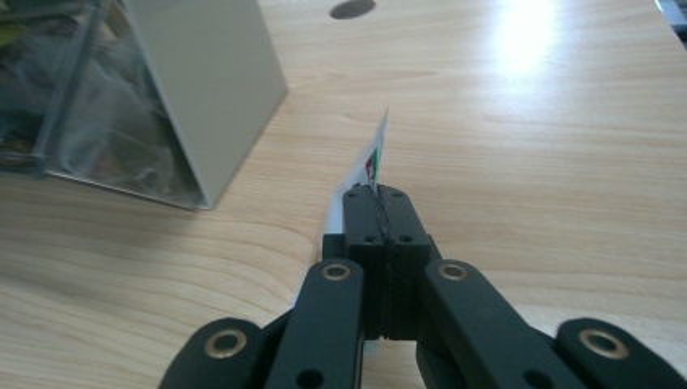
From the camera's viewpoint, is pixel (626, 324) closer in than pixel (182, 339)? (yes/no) yes
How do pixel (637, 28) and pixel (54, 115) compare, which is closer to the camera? pixel (54, 115)
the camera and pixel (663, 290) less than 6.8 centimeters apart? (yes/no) no
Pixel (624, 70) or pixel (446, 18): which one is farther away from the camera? pixel (446, 18)
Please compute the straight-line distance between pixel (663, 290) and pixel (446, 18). about 26.4 centimeters
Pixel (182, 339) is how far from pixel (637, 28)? about 34.7 centimeters
